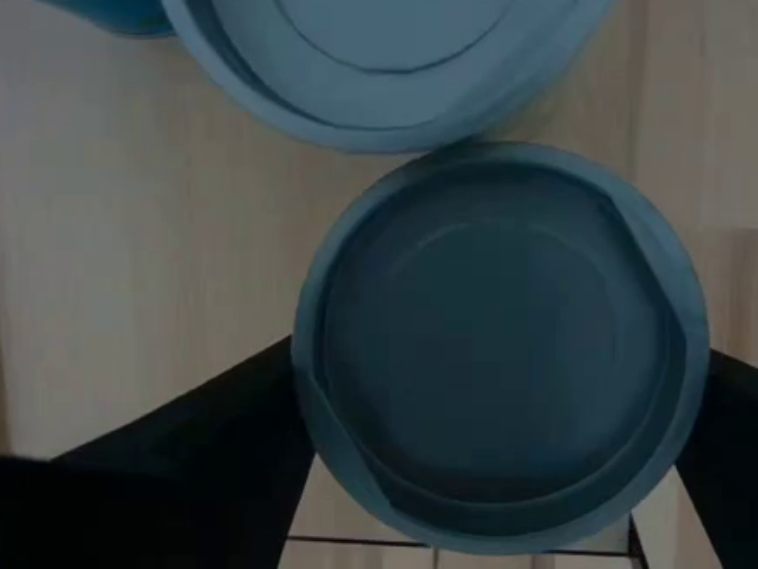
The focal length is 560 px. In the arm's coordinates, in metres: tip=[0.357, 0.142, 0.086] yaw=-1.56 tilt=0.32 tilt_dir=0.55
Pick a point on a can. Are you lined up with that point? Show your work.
Can: pixel (495, 345)
Going straight down, the gripper lands at: (500, 360)
Gap right in the picture ≈ 0.001 m
Gap up in the picture ≈ 0.006 m
Picture right, in the arm's axes = (cos(yaw), sin(yaw)) = (cos(-1.56), sin(-1.56)) = (0.011, -1.000)
Picture up, in the arm's axes = (-sin(yaw), cos(yaw)) = (1.000, 0.011)
Move = gap right * picture right + gap up * picture up = 0.001 * (0.011, -1.000) + 0.006 * (1.000, 0.011) = (0.006, -0.001) m
New position = tip + move = (0.357, 0.142) + (0.006, -0.001) = (0.363, 0.141) m
Distance to move = sqrt(0.006^2 + (-0.001)^2) = 0.006 m
Lined up (within 0.02 m)? 0.006 < 0.02, so yes
